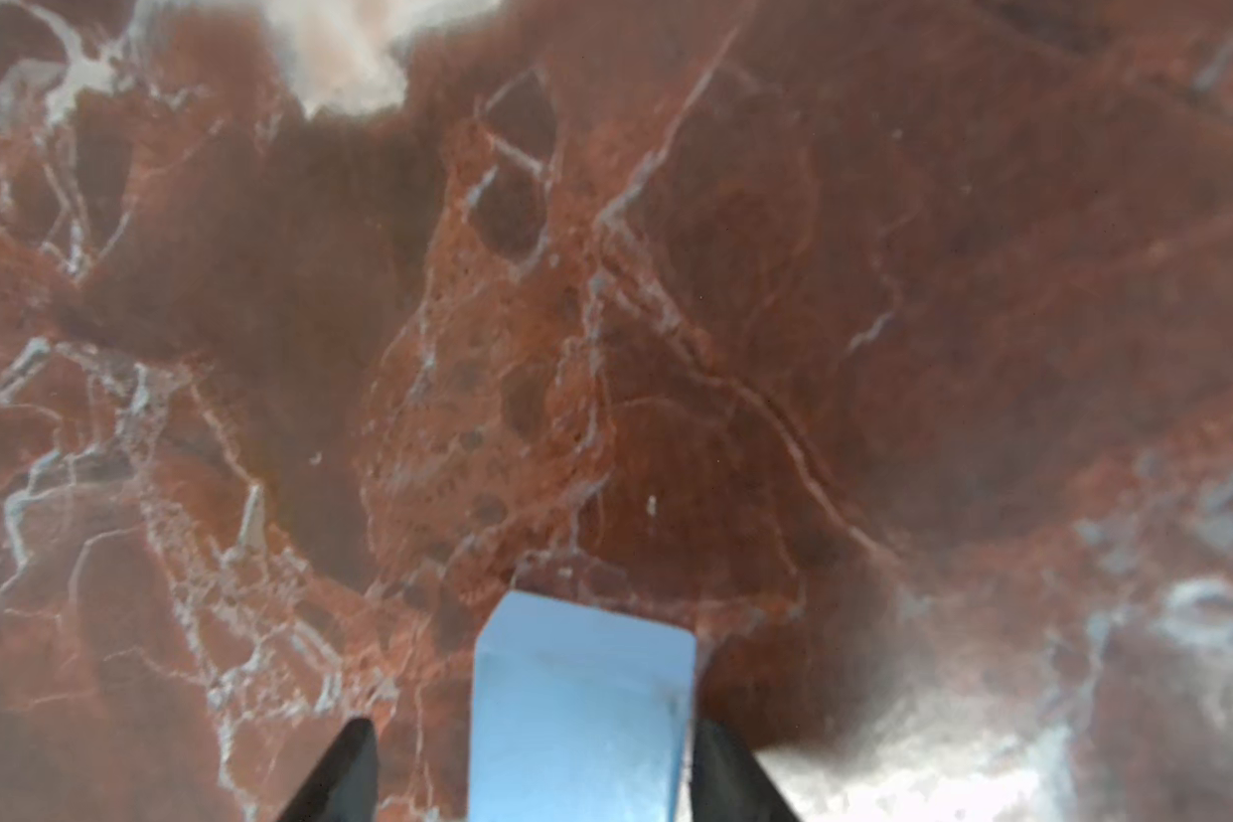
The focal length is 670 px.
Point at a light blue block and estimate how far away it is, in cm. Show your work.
Pixel: (583, 677)
Opposite edges: (470, 772), (677, 792)
Apparent span = √((677 − 470)² + (792 − 772)²) = 208 px
Real span ≈ 2.9 cm
Depth = focal length × real span / apparent span = 670 × 2.9 / 208 = 9.3 cm
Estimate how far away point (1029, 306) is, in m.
0.078
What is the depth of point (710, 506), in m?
0.093
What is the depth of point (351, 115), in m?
0.099
